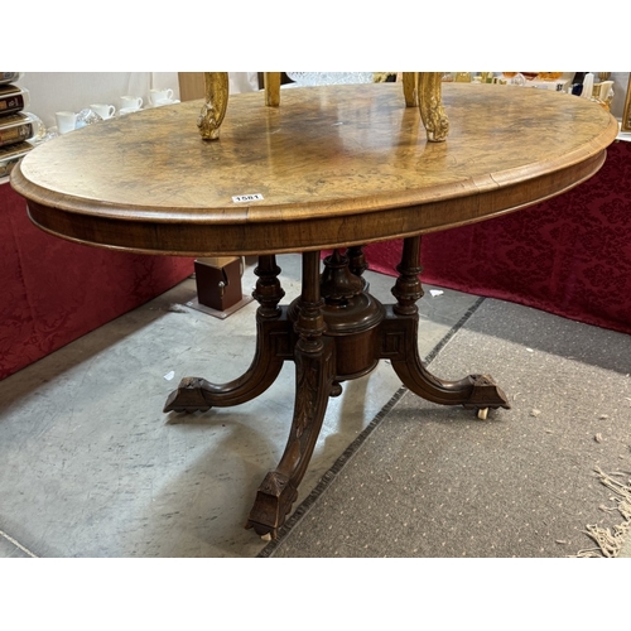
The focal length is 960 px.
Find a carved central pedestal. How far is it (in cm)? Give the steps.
Pixel: (328, 360)
Endpoints: (164, 410), (419, 287)
Size in pixels = sqrt((419 - 164)^2 + (410 - 287)^2) = 283 px
Physical size ≈ 62.3 cm
Depth = focal length * physical size / size in pixels = 960 * 62.3 / 283 = 211.3 cm
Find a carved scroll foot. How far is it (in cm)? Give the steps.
Pixel: (425, 379)
Endpoints: (384, 336), (509, 408)
Size in pixels = sqrt((509 - 384)^2 + (408 - 336)^2) = 144 px
Physical size ≈ 33.5 cm
Depth = focal length * physical size / size in pixels = 960 * 33.5 / 144 = 223.3 cm
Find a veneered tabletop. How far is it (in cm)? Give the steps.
Pixel: (309, 169)
Endpoints: (17, 189), (612, 139)
Size in pixels = sqrt((612 - 17)^2 + (189 - 139)^2) = 597 px
Physical size ≈ 103.3 cm
Depth = focal length * physical size / size in pixels = 960 * 103.3 / 597 = 166.1 cm
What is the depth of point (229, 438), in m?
2.25
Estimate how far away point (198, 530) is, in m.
2.00
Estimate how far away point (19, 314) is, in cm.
249.4
